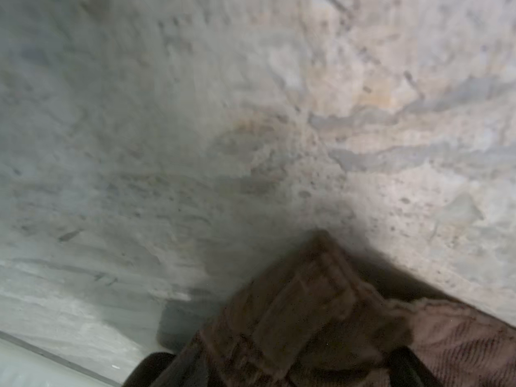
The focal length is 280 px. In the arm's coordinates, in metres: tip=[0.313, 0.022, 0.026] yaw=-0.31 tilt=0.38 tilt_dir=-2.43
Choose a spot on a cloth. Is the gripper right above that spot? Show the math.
Cloth: at (300, 339)
Spot straight below the gripper: (292, 361)
Offset right in the image: about 0.002 m
Offset up in the image: about 0.015 m
Image right, in the arm's axes = (cos(yaw), sin(yaw)) = (cos(-0.31), sin(-0.31)) = (0.952, -0.305)
Image up, in the arm's axes = (-sin(yaw), cos(yaw)) = (0.305, 0.952)
Move = offset right * image right + offset up * image up = 0.002 * (0.952, -0.305) + 0.015 * (0.305, 0.952) = (0.006, 0.014) m
New position = tip + move = (0.313, 0.022) + (0.006, 0.014) = (0.319, 0.036) m
Length of the move = sqrt(0.006^2 + 0.014^2) = 0.015 m
Lined up (within 0.02 m)? 0.015 < 0.02, so yes
